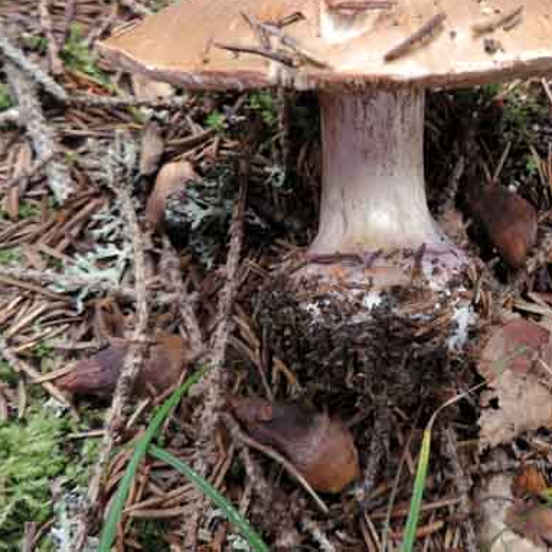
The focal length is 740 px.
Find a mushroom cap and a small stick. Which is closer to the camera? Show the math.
Mushroom cap: at (376, 32), depth ≈ 11.9 cm
Small stick: at (219, 353), depth ≈ 14.7 cm
Comparison: 11.9 < 14.7
Answer: mushroom cap
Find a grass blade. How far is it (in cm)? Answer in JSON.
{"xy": [137, 460], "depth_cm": 12.7}
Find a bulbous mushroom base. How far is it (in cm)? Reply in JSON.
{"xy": [375, 340], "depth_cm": 14.8}
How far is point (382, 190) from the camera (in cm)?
15.8
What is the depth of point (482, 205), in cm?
17.3
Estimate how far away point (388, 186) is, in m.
0.158
